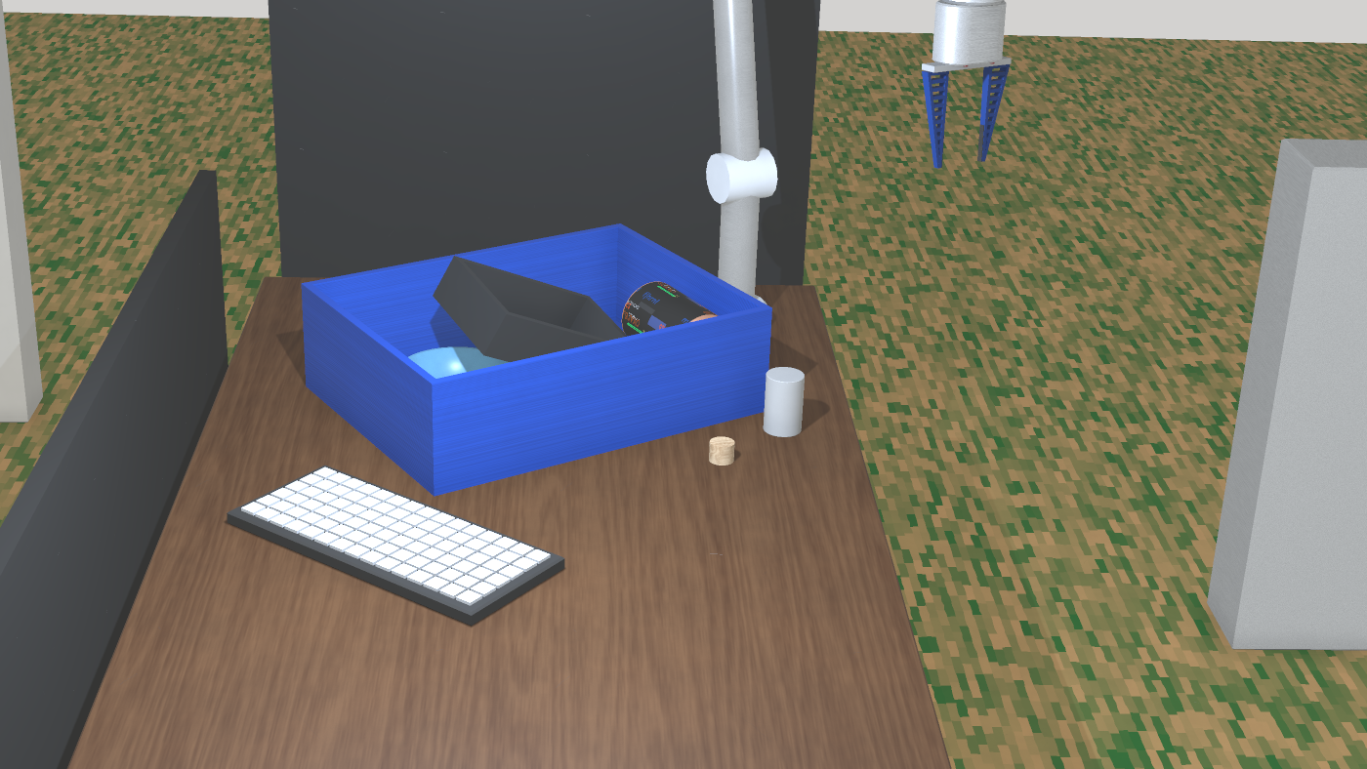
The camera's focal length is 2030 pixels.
distance camera the cylinder near [783, 401]
Report lengths in feet. Number only. 6.9
Is the distance from the camera to the keyboard near [397, 544] smaller than the distance from the camera to the bin near [523, 297]? (yes/no) yes
So how far away from us is the point at [566, 448] in this picture? Report lengths in feet. Number only. 6.7
Who's closer to the camera, the point at [973, 557] or the point at [759, 346]? point at [759, 346]
